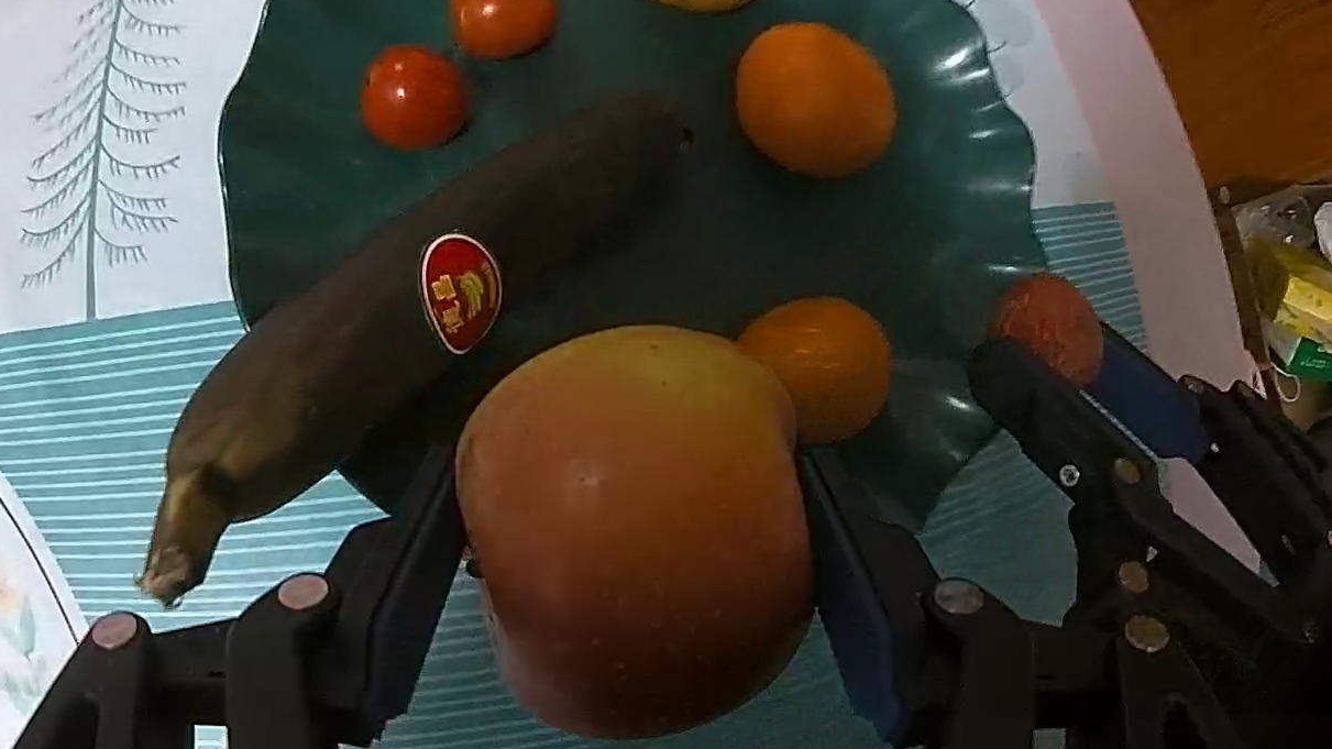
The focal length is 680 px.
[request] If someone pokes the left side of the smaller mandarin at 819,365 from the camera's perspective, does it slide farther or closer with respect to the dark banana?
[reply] Farther.
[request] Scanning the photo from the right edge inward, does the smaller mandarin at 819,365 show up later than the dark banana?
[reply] No.
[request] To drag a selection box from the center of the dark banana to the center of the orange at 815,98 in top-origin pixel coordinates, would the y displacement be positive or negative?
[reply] Negative.
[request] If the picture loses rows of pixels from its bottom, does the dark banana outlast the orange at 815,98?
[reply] No.
